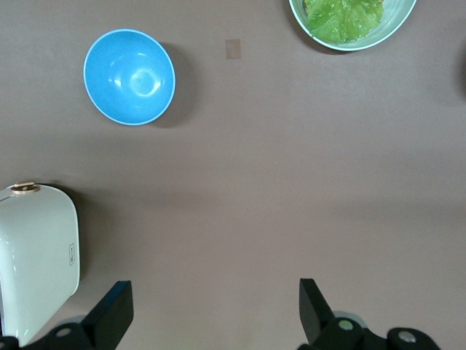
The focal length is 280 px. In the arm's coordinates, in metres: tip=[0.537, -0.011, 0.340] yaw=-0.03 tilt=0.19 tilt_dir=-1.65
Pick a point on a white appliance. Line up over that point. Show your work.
White appliance: at (36, 255)
Where the gripper would land: (230, 158)
Offset right in the picture ≈ -0.287 m
Offset up in the picture ≈ -0.113 m
Picture right, in the arm's axes = (cos(yaw), sin(yaw)) = (cos(-0.03), sin(-0.03)) = (1.000, -0.030)
Picture up, in the arm's axes = (-sin(yaw), cos(yaw)) = (0.030, 1.000)
Move = offset right × picture right + offset up × picture up = -0.287 × (1.000, -0.030) + (-0.113) × (0.030, 1.000) = (-0.290, -0.104) m
Target = tip + move = (0.537, -0.011) + (-0.290, -0.104) = (0.247, -0.115) m
Length of the move = √((-0.290)² + (-0.104)²) = 0.308 m
Already lined up (within 0.02 m)? 0.308 ≥ 0.02, so no
